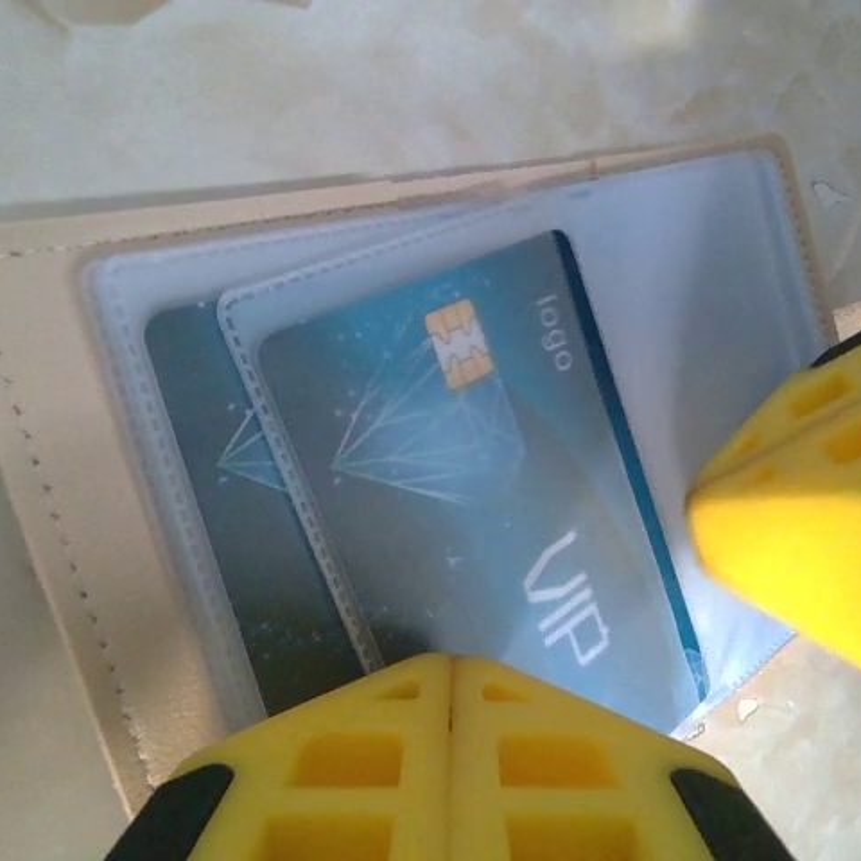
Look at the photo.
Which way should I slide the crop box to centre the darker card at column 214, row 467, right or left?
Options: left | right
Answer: left
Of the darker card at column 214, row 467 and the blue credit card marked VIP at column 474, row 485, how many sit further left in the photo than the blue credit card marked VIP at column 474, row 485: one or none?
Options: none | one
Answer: one
